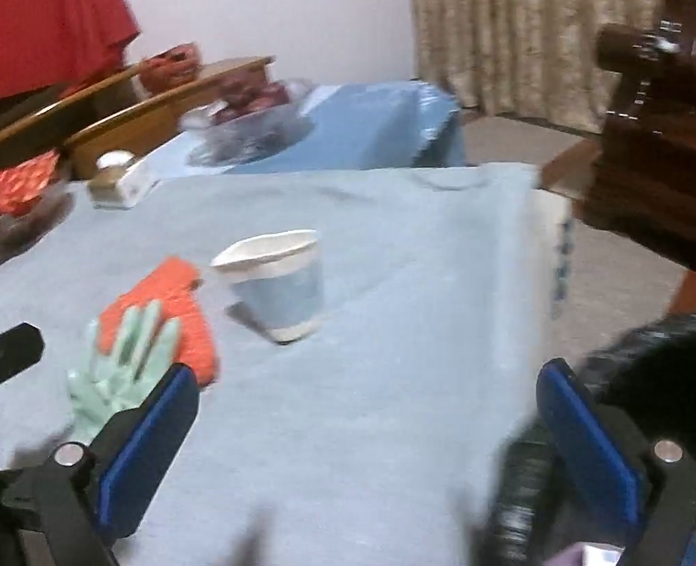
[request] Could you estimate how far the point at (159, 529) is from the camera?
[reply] 21.8 cm
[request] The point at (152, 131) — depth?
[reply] 127.3 cm
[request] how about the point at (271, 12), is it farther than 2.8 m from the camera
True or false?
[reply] false
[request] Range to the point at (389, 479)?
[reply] 22.9 cm
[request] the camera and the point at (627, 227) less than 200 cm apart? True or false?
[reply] true
